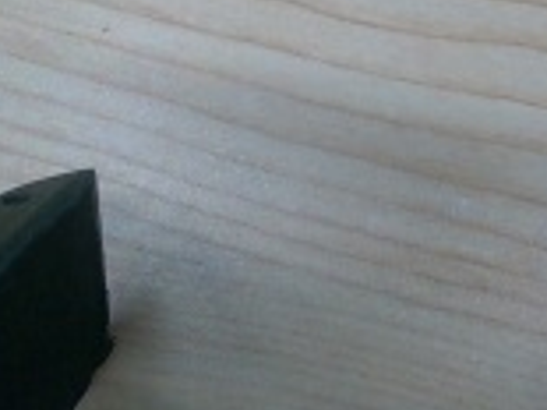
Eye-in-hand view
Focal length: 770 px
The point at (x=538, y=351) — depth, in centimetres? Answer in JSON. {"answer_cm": 9.8}
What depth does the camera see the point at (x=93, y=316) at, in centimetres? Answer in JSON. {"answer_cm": 9.4}
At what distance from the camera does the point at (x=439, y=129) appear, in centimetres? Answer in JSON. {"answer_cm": 11.3}
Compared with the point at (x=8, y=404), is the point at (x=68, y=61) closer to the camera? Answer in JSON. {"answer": false}
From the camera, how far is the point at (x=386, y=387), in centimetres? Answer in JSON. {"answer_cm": 9.8}
